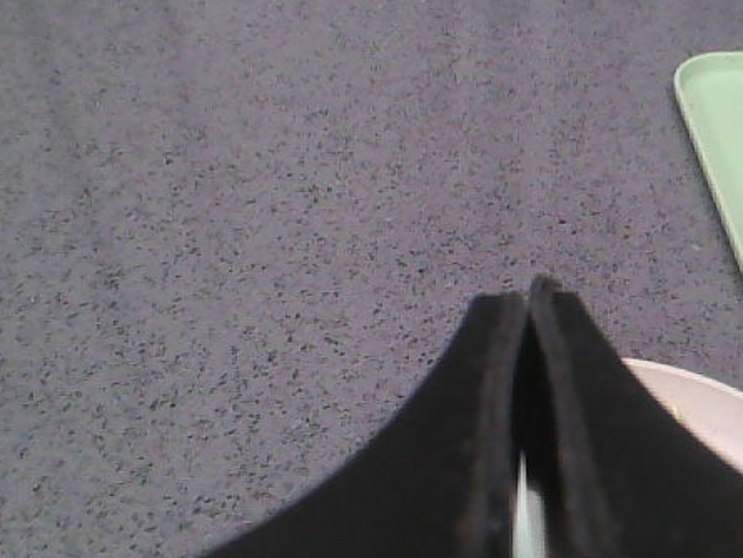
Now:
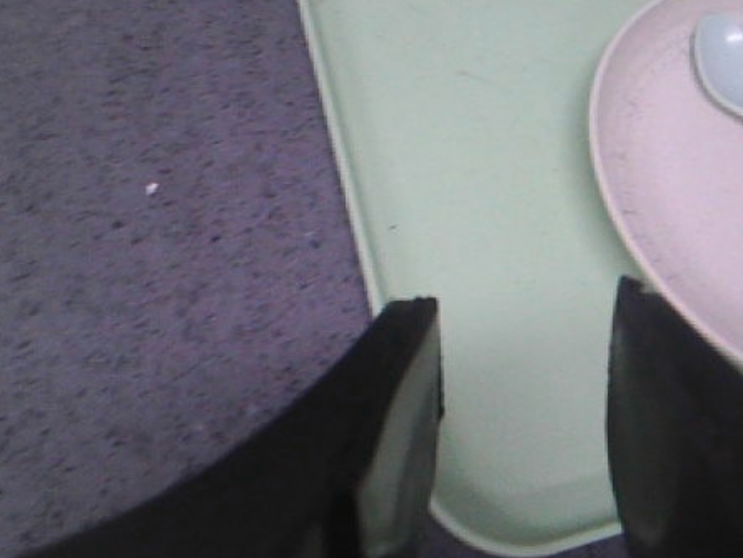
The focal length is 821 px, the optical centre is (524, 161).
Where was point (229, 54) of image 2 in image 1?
[628, 134]
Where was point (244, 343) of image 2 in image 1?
[651, 298]
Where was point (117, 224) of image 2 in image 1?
[561, 222]
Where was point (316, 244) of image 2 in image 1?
[697, 247]
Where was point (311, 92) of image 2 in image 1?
[686, 159]
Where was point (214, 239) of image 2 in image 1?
[625, 237]
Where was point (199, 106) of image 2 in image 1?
[610, 161]
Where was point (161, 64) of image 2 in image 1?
[584, 137]
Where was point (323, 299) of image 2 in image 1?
[704, 281]
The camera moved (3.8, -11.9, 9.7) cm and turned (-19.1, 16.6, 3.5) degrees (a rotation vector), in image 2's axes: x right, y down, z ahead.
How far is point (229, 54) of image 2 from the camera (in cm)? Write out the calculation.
Same point in image 1: (628, 134)
Lens distortion: small
With the camera's turn undone = (628, 134) rotated by (19.1, -16.6, -3.5) degrees = (374, -156)
Shift in y = -156 - 54 = -210 px
Pixels from centre = -156 - 161 = -317 px
Depth = (focal length · move down - pixels from centre · move ahead) / shift = (821 · (-11.9) - (-317) · 9.7) / (-210) = (-9769.9 - (-3074.9)) / (-210) = -6695 / (-210) = 31.9 cm
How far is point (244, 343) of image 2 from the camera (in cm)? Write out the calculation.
Same point in image 1: (651, 298)
Lens distortion: small
With the camera's turn undone = (651, 298) rotated by (19.1, -16.6, -3.5) degrees = (409, 19)
Shift in y = 19 - 343 = -324 px
Pixels from centre = 19 - 161 = -142 px
Depth = (focal length · move down - pixels from centre · move ahead) / shift = (821 · (-11.9) - (-142) · 9.7) / (-324) = (-9769.9 - (-1377.4)) / (-324) = -8392.5 / (-324) = 25.9 cm
